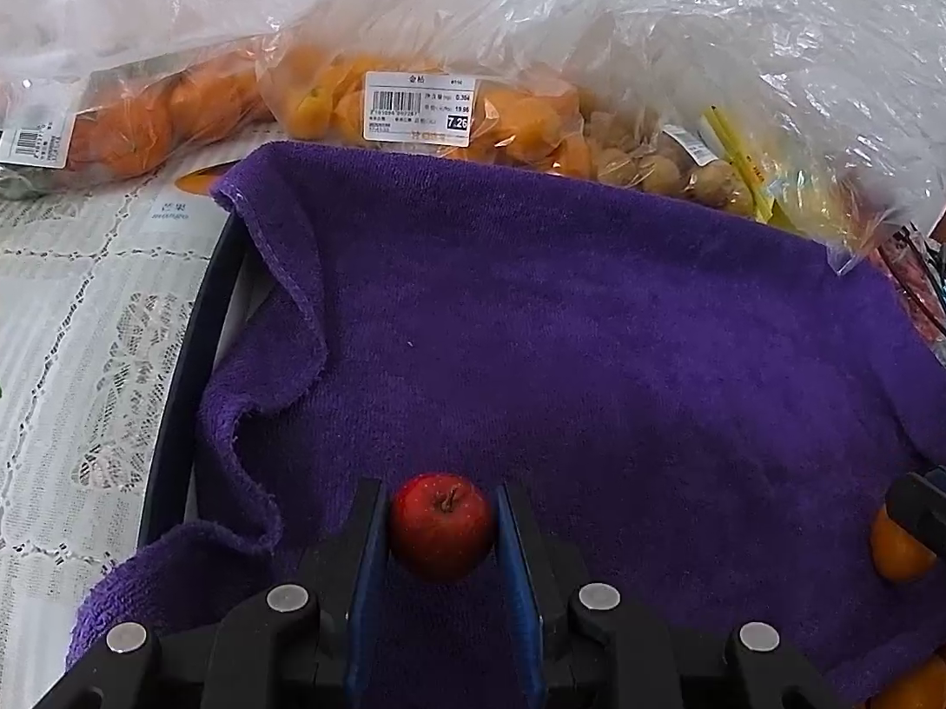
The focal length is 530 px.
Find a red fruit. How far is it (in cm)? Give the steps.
Location: (441, 519)
Edge pixels: (400, 487), (477, 564)
Apparent size = √((477 - 400)² + (564 - 487)²) = 109 px
Real size ≈ 2.4 cm
Distance = focal length · real size / apparent size = 530 · 2.4 / 109 = 11.7 cm
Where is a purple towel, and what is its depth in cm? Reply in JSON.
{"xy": [707, 409], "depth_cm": 18.1}
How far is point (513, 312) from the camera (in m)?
0.194
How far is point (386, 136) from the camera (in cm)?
24.9
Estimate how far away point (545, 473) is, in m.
0.153
